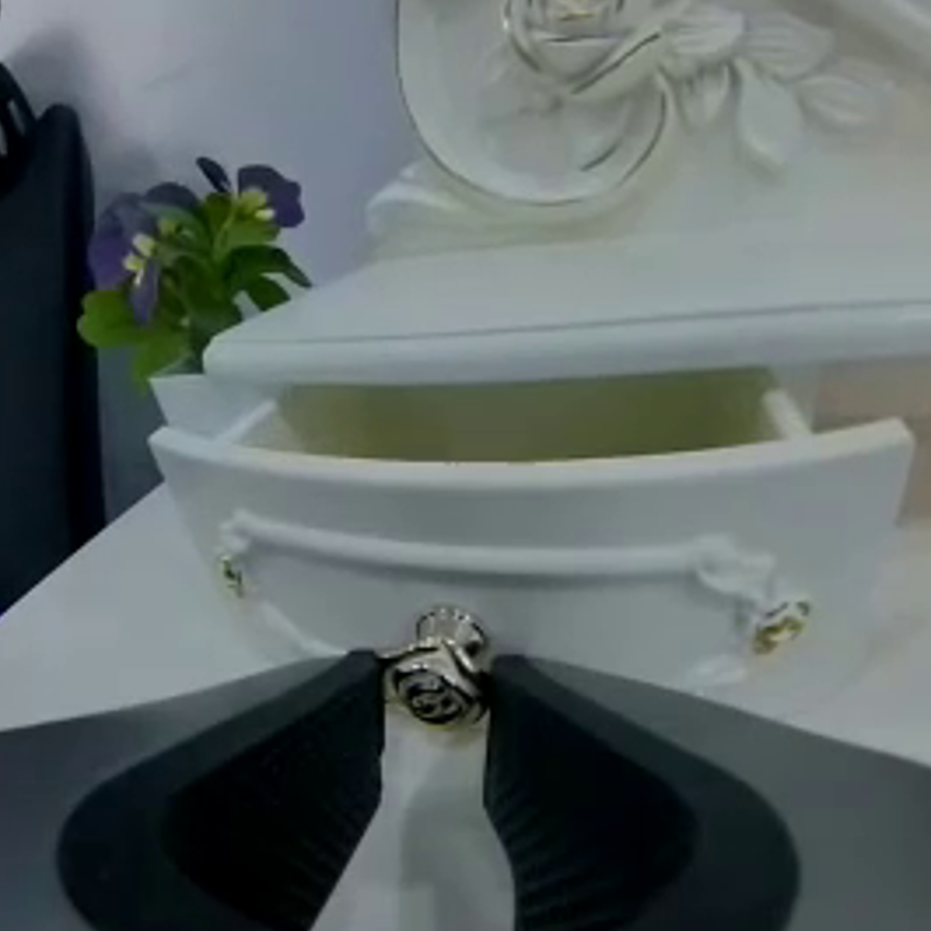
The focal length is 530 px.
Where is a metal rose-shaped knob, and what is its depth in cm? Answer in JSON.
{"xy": [442, 666], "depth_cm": 8.5}
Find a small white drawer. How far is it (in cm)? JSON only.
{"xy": [540, 516], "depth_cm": 8.2}
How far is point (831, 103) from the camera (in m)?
0.17
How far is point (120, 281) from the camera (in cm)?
21.3
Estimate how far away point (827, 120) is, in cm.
17.2
